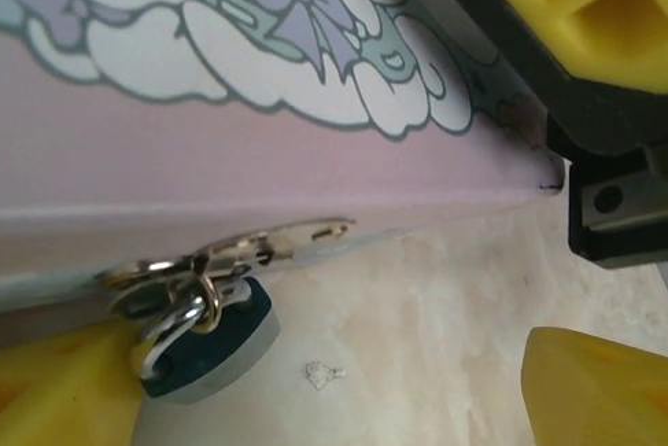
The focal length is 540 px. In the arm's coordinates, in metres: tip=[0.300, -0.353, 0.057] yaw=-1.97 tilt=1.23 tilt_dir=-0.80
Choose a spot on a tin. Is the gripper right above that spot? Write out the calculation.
Tin: at (104, 142)
Where the gripper would land: (186, 383)
Gap right in the image ≈ -0.059 m
Gap up in the image ≈ -0.001 m
Image right, in the arm's axes = (cos(yaw), sin(yaw)) = (cos(-1.97), sin(-1.97)) = (-0.389, -0.921)
Image up, in the arm's axes = (-sin(yaw), cos(yaw)) = (0.921, -0.389)
Move = gap right × image right + gap up × image up = -0.059 × (-0.389, -0.921) + (-0.001) × (0.921, -0.389) = (0.022, 0.055) m
Target = tip + move = (0.300, -0.353) + (0.022, 0.055) = (0.322, -0.298) m
Distance to move = √(0.022² + 0.055²) = 0.059 m
Lined up (within 0.02 m)? 0.059 ≥ 0.02, so no
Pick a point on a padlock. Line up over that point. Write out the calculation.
Padlock: at (211, 339)
Where the gripper would land: (186, 383)
Gap right in the image ≈ -0.017 m (measured in the arm's xy plane; from this camera angle, the point appears right of the landing spot)
Gap up in the image ≈ 0.000 m
Image right, in the arm's axes = (cos(yaw), sin(yaw)) = (cos(-1.97), sin(-1.97)) = (-0.389, -0.921)
Image up, in the arm's axes = (-sin(yaw), cos(yaw)) = (0.921, -0.389)
Move = gap right × image right + gap up × image up = -0.017 × (-0.389, -0.921) + 0.000 × (0.921, -0.389) = (0.007, 0.016) m
Target = tip + move = (0.300, -0.353) + (0.007, 0.016) = (0.307, -0.337) m
Distance to move = √(0.007² + 0.016²) = 0.017 m
Already lined up (within 0.02 m)? 0.017 < 0.02, so yes
